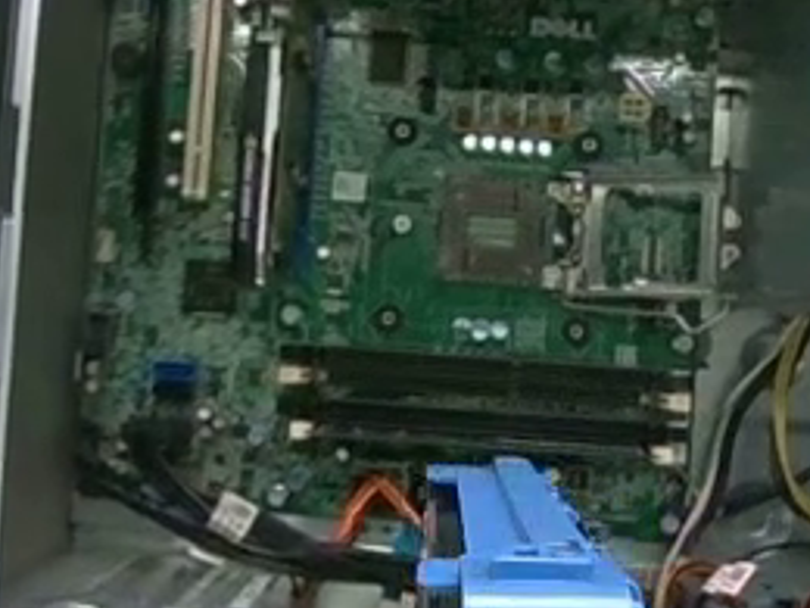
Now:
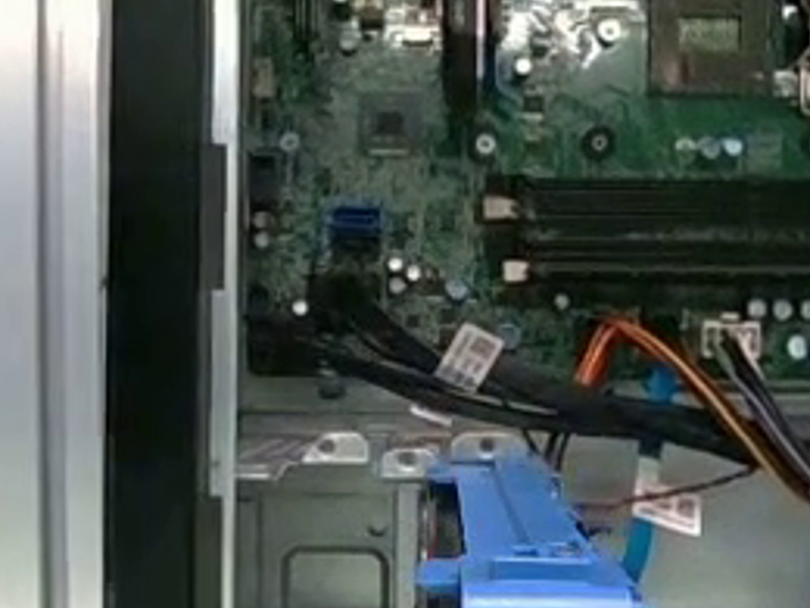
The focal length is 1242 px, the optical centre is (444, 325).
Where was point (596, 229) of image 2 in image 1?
[377, 393]
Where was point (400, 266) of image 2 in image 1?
[208, 415]
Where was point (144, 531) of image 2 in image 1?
out of view
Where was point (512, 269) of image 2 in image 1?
[297, 428]
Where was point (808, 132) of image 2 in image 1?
[568, 320]
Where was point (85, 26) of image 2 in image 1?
out of view
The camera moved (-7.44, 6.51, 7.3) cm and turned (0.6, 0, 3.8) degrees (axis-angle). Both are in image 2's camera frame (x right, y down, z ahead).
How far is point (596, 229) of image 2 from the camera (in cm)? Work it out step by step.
Match in image 1: (377, 393)
Lens distortion: small
With the camera's turn undone = (377, 393) rotated by (-0.6, 0, -3.8) degrees = (382, 410)
Shift in x = 382 − 596 = -214 px
Pixels from centre = 382 − 444 = -62 px
Depth = (focal length × move right − pixels from centre × move ahead) ÷ shift = (1242 × (-7.44) − (-62) × 7.3) ÷ (-214) = (-9240.48 − (-452.6)) ÷ (-214) = -8787.88 ÷ (-214) = 41.1 cm
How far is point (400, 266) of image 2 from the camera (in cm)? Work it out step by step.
Match in image 1: (208, 415)
Lens distortion: small
With the camera's turn undone = (208, 415) rotated by (-0.6, 0, -3.8) degrees = (215, 444)
Shift in x = 215 − 400 = -185 px
Pixels from centre = 215 − 444 = -229 px
Depth = (focal length × move right − pixels from centre × move ahead) ÷ shift = (1242 × (-7.44) − (-229) × 7.3) ÷ (-185) = (-9240.48 − (-1671.7)) ÷ (-185) = -7568.78 ÷ (-185) = 40.9 cm
